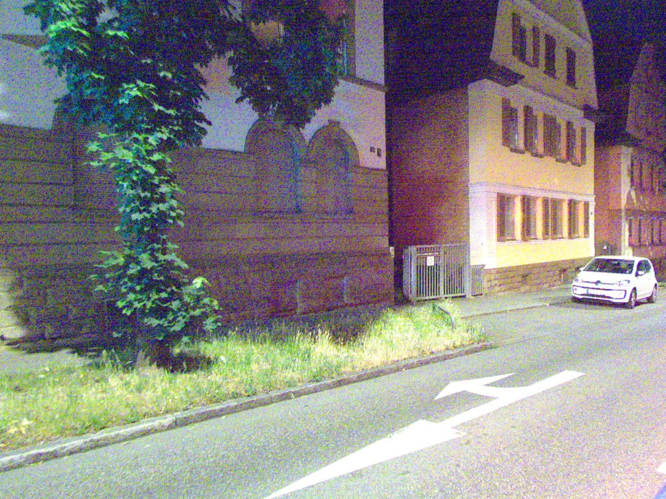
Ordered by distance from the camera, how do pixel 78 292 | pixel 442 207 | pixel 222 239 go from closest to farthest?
pixel 78 292 < pixel 222 239 < pixel 442 207

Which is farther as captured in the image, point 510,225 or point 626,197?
point 626,197

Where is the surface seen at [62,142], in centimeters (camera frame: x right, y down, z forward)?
(-399, -152, 662)

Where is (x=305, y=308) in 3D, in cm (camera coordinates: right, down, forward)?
(-58, 121, 973)

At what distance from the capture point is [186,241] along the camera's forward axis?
26.1ft

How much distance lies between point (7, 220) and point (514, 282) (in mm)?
14514

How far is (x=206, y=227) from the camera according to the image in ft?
26.9

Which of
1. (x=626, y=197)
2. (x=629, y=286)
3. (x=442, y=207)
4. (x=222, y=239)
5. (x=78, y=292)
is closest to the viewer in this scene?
(x=78, y=292)

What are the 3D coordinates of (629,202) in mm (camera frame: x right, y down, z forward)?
(15239, -2305, 24159)

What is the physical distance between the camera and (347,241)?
34.8 ft

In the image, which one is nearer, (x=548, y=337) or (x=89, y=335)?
(x=89, y=335)

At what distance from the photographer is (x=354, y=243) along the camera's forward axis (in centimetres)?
1077

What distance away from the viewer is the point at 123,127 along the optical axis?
15.6 feet

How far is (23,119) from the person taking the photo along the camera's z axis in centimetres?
634

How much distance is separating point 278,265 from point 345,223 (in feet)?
6.92

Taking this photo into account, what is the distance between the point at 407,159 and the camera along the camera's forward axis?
1704cm

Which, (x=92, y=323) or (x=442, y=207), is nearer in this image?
(x=92, y=323)

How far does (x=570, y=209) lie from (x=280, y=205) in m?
14.5

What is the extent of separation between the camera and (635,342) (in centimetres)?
810

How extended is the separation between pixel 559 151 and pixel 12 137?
752 inches

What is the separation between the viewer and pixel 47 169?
6493 mm

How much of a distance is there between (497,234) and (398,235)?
3.74m

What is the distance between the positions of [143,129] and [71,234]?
9.23 feet
